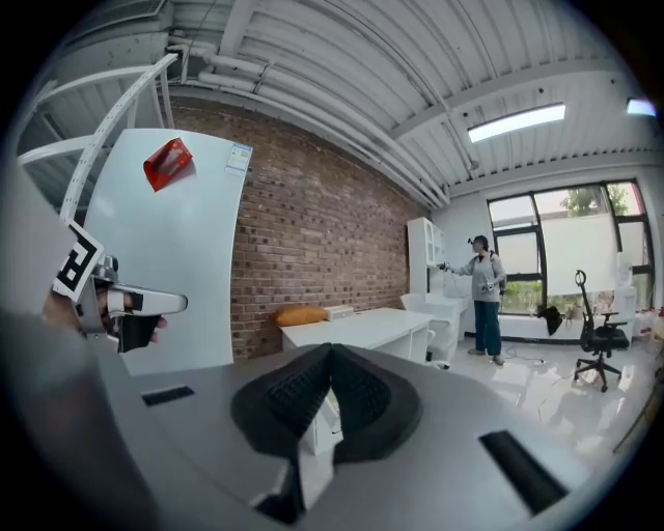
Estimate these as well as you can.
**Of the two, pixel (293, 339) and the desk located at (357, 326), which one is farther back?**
The desk located at (357, 326) is more distant.

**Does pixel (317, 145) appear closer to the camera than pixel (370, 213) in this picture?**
Yes.

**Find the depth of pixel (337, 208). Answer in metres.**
Maybe 1.43 m.

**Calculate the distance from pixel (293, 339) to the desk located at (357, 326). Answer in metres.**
Around 0.46 m, point to point.

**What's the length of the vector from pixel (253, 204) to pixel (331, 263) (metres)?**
Somewhere around 0.78 m.

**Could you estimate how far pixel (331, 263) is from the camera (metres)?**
Roughly 1.36 m.

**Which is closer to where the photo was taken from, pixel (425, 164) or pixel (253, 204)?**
Pixel (253, 204) is nearer.

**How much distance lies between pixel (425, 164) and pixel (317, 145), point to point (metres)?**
Best guess: 1.91 m.

